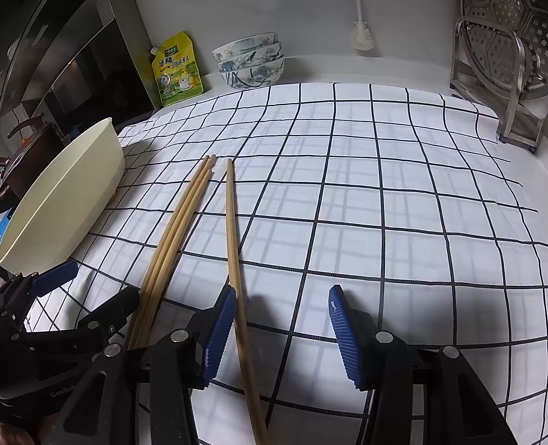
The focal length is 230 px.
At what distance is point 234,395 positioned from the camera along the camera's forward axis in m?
0.097

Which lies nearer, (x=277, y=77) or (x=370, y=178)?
(x=370, y=178)

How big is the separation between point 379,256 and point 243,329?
93 millimetres

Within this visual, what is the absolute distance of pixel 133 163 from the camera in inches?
12.10

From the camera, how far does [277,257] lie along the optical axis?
0.149 meters

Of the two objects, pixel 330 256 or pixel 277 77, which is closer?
pixel 330 256

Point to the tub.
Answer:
[64, 203]

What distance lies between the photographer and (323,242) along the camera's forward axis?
5.88 inches

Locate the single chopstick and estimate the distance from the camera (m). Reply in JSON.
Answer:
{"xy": [234, 253], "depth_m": 0.156}

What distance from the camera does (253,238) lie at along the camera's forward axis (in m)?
0.163

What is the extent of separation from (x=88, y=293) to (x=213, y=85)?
50.5 centimetres

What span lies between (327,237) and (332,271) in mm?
26

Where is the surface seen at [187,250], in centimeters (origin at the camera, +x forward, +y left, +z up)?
(17.0, 6.6, -2.1)

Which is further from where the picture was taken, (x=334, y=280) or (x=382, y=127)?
(x=382, y=127)

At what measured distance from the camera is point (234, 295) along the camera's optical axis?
0.115 metres

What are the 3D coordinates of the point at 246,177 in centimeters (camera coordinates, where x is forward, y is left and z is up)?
(21.1, 2.5, 4.1)

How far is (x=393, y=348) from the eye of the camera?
0.064 m

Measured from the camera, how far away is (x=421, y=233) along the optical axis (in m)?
0.135

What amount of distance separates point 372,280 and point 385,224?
4.4cm
